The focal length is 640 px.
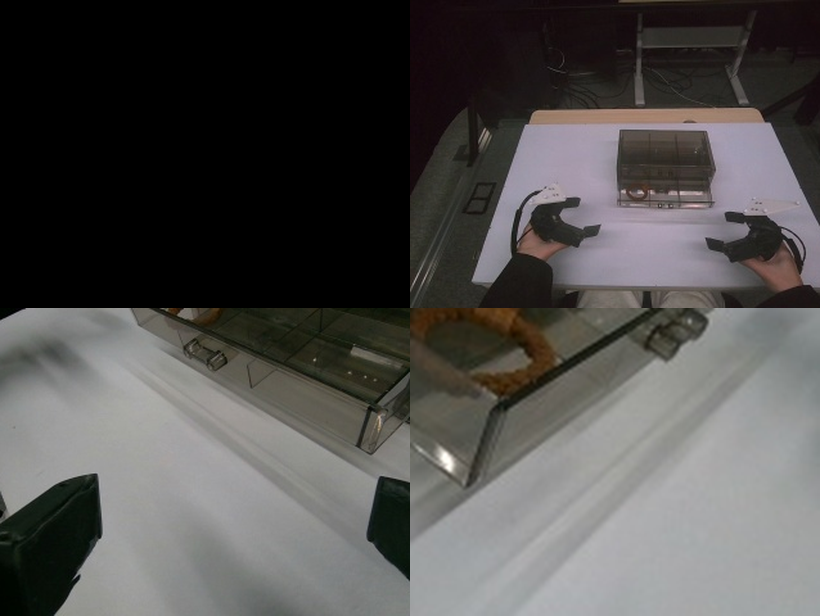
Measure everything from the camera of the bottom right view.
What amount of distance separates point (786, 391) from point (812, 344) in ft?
0.209

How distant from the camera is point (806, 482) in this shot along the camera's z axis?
305 millimetres

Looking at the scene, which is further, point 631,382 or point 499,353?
point 631,382

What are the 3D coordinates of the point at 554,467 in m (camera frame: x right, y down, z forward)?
(-0.024, 0.002, 0.254)

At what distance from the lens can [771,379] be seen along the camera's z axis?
14.25 inches

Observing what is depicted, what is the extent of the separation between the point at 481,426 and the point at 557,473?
0.287 feet

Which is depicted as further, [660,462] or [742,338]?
[742,338]

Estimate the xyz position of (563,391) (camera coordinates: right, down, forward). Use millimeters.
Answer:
(-17, -22, 202)

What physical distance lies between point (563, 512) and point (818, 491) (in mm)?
126

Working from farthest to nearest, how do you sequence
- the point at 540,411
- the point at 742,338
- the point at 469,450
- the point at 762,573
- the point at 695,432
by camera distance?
1. the point at 742,338
2. the point at 695,432
3. the point at 762,573
4. the point at 540,411
5. the point at 469,450

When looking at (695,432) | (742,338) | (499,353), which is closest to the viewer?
(499,353)

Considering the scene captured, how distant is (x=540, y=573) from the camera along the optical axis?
214 mm

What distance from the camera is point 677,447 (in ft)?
0.959

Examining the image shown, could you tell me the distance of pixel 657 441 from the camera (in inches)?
11.41

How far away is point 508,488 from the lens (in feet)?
0.778

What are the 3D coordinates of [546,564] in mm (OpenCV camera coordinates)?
(-24, 35, 217)

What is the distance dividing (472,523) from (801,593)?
127 mm

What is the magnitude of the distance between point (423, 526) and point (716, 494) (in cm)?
12.7

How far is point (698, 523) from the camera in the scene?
0.260m

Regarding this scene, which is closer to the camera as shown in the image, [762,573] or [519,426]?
[519,426]

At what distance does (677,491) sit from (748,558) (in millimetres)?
39

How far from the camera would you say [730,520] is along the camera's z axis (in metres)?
0.268

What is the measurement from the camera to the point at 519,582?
20.8 centimetres
